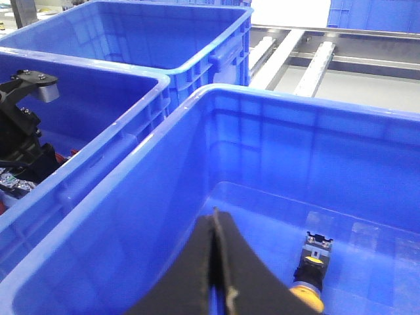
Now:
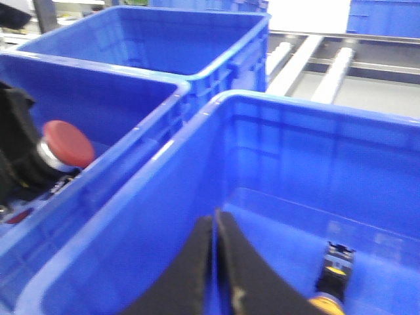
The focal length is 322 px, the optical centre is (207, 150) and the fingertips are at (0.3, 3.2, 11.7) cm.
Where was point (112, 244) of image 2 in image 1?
[89, 241]
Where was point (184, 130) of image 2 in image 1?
[164, 124]
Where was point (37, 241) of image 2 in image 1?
[11, 241]
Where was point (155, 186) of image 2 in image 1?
[133, 181]
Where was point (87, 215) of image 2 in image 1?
[63, 213]
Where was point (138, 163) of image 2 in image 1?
[116, 159]
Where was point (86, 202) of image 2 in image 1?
[62, 199]
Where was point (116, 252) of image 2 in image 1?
[94, 249]
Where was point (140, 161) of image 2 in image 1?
[118, 157]
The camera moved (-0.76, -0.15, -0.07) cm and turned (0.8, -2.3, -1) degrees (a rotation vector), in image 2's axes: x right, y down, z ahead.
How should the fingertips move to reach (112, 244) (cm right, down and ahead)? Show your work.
In image 1: (89, 241)
Lens distortion: small, but the shift is too small to rely on once the turn is undone
Depth by eye ≈ 26.1 cm
Right of the camera = (x - centre x) · depth / focal length = (112 - 207) · 26.1 / 322 = -7.7 cm
Down from the camera = (y - centre y) · depth / focal length = (244 - 150) · 26.1 / 322 = 7.6 cm
Offset = (right, down, depth) - fingertips = (-7.7, 7.6, 26.1) - (0.3, 3.2, 11.7) = (-8.0, 4.4, 14.4) cm
Between the fingers? no
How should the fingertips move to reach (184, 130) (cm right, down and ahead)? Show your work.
In image 1: (164, 124)
Lens distortion: small
Corrected for the turn = (164, 124) rotated by (-0.8, 2.3, 1) degrees = (178, 128)
Disparity in x = 178 - 184 = -6 px, too small to triangulate
Depth by eye ≈ 34.3 cm
Right of the camera = (x - centre x) · depth / focal length = (184 - 207) · 34.3 / 322 = -2.4 cm
Down from the camera = (y - centre y) · depth / focal length = (130 - 150) · 34.3 / 322 = -2.1 cm
Offset = (right, down, depth) - fingertips = (-2.4, -2.1, 34.3) - (0.3, 3.2, 11.7) = (-2.7, -5.3, 22.6) cm
Between the fingers? no
